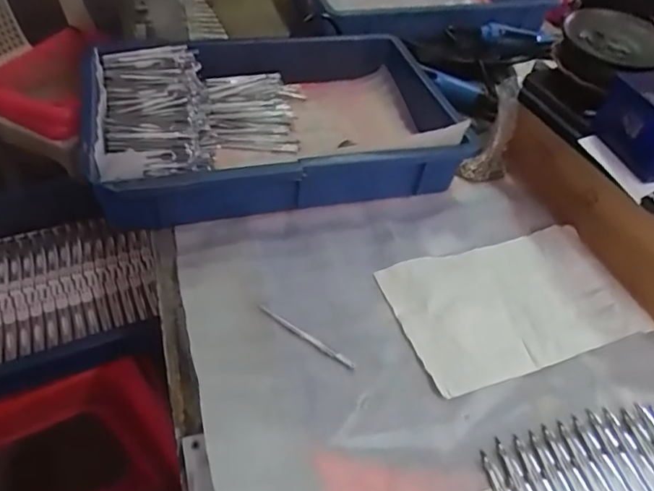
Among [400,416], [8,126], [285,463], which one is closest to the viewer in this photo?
[285,463]

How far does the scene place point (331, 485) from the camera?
371 mm

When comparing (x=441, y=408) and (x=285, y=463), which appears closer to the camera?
(x=285, y=463)

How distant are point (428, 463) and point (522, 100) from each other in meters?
0.43

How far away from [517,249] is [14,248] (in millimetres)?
678

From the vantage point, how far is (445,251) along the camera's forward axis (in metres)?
0.56

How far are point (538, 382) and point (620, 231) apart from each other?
211 millimetres

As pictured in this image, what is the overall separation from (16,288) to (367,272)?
1.567ft

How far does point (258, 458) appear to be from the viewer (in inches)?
14.52

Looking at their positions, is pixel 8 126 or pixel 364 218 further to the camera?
pixel 8 126

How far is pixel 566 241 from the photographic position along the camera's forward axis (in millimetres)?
588

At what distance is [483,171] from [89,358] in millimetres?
537

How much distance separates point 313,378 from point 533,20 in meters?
0.82

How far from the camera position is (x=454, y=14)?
2.841 ft

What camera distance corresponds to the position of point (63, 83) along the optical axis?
1171 mm

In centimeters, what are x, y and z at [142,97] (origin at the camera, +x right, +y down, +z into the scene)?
(-22.2, -17.7, 60.2)

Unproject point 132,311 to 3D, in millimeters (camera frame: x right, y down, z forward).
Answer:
(-263, 89, 671)

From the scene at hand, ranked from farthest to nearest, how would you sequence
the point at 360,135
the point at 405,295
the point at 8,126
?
the point at 8,126 → the point at 360,135 → the point at 405,295

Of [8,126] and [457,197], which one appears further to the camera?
[8,126]

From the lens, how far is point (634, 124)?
47.5 cm

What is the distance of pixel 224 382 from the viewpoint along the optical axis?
41.2 centimetres

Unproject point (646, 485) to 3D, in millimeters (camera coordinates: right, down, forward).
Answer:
(258, 194, 401)

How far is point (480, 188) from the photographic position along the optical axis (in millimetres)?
649
